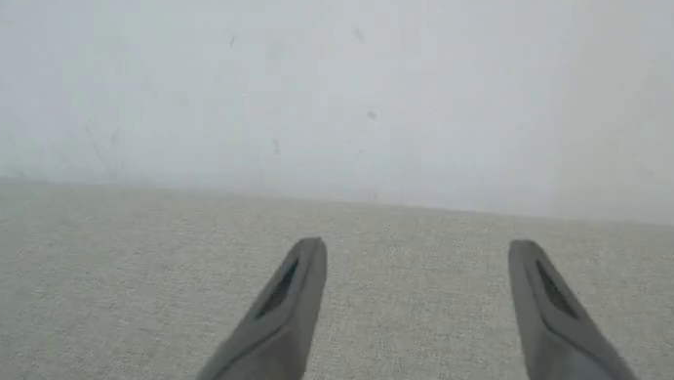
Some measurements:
Quick one: pixel (37, 235) or pixel (60, 55), which is farther out from the camera? Tell me briefly.
Answer:
Pixel (60, 55) is more distant.
I want to know how far pixel (577, 4) is from the camera. Report lengths in cm. Tell me briefly.
Answer:
Depth: 42.7 centimetres.
What's the distance from my viewpoint to pixel (15, 32) (cm)? Tell me briefly.
Answer:
Depth: 66.0 centimetres.
Please report the distance between the lens and pixel (604, 96). Report lengths in cm. Tell me briefly.
Answer:
It's 45.1 centimetres away.
How far off is pixel (604, 96) from pixel (443, 0) (cm)? Tell me briefly.
Answer:
My estimate is 18.7 centimetres.
